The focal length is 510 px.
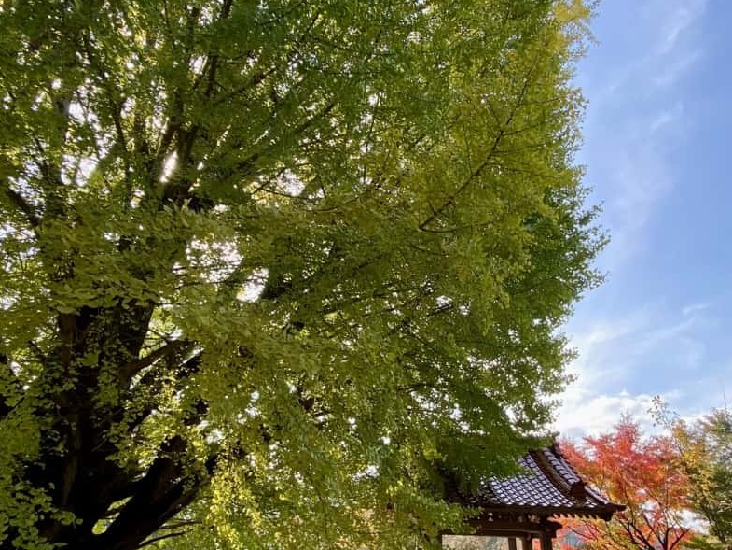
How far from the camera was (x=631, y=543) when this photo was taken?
9991 millimetres

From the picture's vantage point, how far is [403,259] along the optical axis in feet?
13.5

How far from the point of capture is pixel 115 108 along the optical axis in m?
3.98

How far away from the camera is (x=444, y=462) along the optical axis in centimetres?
658

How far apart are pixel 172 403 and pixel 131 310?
3.37ft

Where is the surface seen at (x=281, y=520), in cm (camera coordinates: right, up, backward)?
(-84, -248, -499)

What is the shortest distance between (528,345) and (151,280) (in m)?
3.97

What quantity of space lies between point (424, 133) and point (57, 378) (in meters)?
4.05

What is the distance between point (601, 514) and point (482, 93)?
290 inches

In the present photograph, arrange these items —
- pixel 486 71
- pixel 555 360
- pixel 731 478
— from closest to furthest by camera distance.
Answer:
pixel 486 71 < pixel 555 360 < pixel 731 478

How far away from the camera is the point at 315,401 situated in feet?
17.7

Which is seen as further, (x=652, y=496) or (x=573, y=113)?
(x=652, y=496)

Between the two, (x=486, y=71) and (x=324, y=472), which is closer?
(x=324, y=472)

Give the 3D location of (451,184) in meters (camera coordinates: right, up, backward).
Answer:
(0.69, 0.70, -4.00)

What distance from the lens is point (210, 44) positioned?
11.6 ft

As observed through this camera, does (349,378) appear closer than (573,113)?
Yes

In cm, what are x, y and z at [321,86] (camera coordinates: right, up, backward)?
(-31, 135, -383)

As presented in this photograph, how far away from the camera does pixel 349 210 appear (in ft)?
12.7

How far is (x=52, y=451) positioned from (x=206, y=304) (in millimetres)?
3926

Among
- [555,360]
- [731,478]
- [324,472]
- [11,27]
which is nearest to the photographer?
[11,27]

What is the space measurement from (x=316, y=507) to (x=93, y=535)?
356 cm

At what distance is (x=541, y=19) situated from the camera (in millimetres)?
4924

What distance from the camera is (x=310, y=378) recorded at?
3.79m
